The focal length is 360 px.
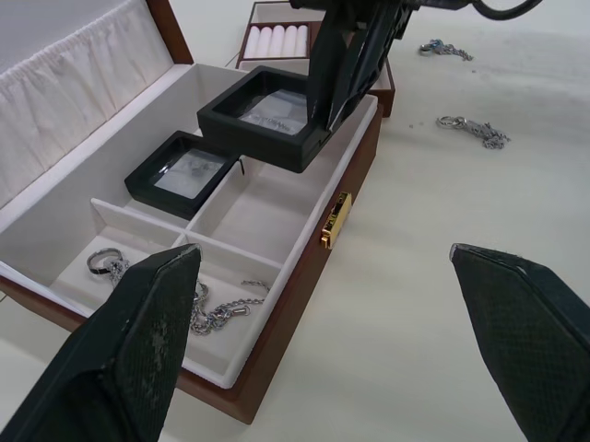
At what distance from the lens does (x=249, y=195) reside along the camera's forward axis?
0.296m

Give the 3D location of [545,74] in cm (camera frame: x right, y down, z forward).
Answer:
(26.1, -15.3, 37.4)

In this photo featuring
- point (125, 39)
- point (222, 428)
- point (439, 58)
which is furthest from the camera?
point (439, 58)

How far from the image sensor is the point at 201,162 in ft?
1.011

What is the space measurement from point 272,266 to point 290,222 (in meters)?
0.065

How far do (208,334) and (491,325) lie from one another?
179mm

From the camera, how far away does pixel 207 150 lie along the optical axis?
12.05 inches

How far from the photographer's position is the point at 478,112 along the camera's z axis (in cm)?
34.3

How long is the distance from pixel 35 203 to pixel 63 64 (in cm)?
9.8

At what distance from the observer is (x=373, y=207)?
0.930ft

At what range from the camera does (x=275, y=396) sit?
20.4 cm

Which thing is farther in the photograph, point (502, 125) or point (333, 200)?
point (502, 125)

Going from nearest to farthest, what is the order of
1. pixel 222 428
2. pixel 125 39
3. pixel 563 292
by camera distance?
pixel 563 292 < pixel 222 428 < pixel 125 39

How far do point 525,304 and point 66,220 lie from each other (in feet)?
0.881

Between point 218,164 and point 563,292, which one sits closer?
point 563,292

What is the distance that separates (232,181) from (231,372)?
0.155 metres

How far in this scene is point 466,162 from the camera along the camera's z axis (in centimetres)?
30.5

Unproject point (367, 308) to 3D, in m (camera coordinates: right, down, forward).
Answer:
(0.046, 0.056, 0.233)

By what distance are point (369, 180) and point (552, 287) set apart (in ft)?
0.780

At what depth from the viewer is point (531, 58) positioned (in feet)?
1.297

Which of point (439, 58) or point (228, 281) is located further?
point (439, 58)

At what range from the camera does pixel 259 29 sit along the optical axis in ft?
1.442

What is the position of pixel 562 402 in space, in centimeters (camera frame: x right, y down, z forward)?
(4.6, 3.1, 6.1)
